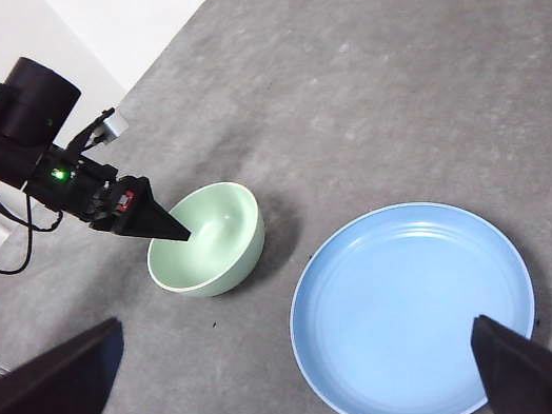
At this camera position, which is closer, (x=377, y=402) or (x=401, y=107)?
(x=377, y=402)

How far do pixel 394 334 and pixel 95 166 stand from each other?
1.056ft

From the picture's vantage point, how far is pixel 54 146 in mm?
457

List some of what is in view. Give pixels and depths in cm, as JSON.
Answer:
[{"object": "bowl", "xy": [210, 240], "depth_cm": 55.0}, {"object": "plate", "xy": [415, 314], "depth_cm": 39.5}]

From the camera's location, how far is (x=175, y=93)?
2.676 feet

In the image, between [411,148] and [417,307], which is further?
[411,148]

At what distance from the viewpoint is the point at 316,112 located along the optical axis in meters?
0.616

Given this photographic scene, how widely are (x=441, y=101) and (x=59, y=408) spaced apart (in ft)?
1.671

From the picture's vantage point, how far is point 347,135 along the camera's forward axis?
1.847 feet

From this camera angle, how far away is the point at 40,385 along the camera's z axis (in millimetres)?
90

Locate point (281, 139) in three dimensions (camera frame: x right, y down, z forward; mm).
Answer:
(8, -87, 614)

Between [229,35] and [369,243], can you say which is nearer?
[369,243]

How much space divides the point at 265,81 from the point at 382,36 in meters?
0.178

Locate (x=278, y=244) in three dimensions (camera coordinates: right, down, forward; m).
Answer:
(0.003, 0.041, 0.509)

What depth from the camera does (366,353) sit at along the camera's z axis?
0.391 meters

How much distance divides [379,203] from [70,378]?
0.411 metres

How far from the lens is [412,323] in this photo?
1.284ft

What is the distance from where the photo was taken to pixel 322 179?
1.764 feet
